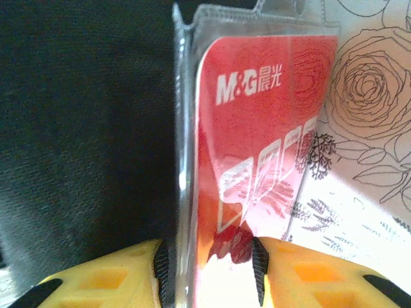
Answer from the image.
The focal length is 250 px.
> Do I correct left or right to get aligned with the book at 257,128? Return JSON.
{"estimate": "right"}
